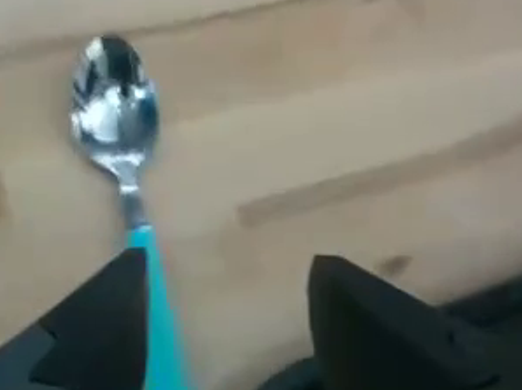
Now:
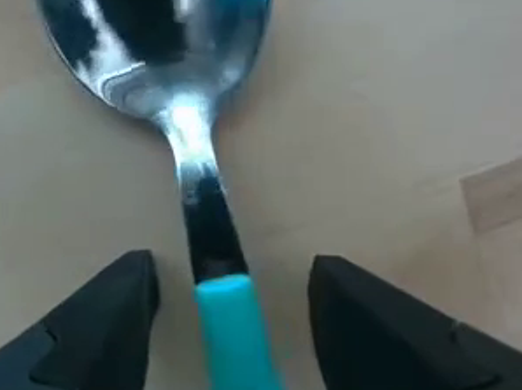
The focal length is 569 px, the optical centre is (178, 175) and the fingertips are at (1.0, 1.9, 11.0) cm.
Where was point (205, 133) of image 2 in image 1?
[134, 175]
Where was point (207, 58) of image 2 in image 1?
[134, 144]
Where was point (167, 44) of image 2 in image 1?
[118, 137]
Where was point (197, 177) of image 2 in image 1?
[130, 188]
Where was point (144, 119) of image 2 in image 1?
[107, 168]
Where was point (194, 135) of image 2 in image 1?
[129, 175]
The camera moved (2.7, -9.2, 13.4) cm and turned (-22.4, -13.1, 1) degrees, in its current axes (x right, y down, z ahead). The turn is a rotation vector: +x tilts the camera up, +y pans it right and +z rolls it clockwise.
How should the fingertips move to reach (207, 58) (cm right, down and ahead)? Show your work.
In image 1: (134, 144)
Lens distortion: small
Without the rotation = (134, 144) rotated by (22.4, 13.1, -1) degrees = (266, -99)
Disparity in y = -99 - 58 = -157 px
Pixels from centre = -99 - 175 = -274 px
Depth = (focal length * move down - pixels from centre * move ahead) / disparity = (569 * (-9.2) - (-274) * 13.4) / (-157) = (-5234.8 - (-3671.6)) / (-157) = -1563.2 / (-157) = 10.0 cm
Right of the camera = (x - centre x) * depth / focal length = (207 - 178) * 10.0 / 569 = 0.5 cm
Down from the camera = (y - centre y) * depth / focal length = (58 - 175) * 10.0 / 569 = -2.1 cm
From the fingertips = (right, down, depth) - fingertips = (0.5, -2.1, 10.0) - (1.0, 1.9, 11.0) = (-0.5, -4.0, -1.0) cm
Between the fingers? no
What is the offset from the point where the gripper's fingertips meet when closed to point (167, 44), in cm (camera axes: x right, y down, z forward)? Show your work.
In image 1: (118, 137)
Lens distortion: small
Without the rotation = (118, 137) rotated by (22.4, 13.1, -1) degrees = (248, -107)
Disparity in y = -107 - 44 = -151 px
Pixels from centre = -107 - 175 = -282 px
Depth = (focal length * move down - pixels from centre * move ahead) / disparity = (569 * (-9.2) - (-282) * 13.4) / (-151) = (-5234.8 - (-3778.8)) / (-151) = -1456 / (-151) = 9.6 cm
Right of the camera = (x - centre x) * depth / focal length = (167 - 178) * 9.6 / 569 = -0.2 cm
Down from the camera = (y - centre y) * depth / focal length = (44 - 175) * 9.6 / 569 = -2.2 cm
From the fingertips = (right, down, depth) - fingertips = (-0.2, -2.2, 9.6) - (1.0, 1.9, 11.0) = (-1.2, -4.1, -1.4) cm
Between the fingers? no
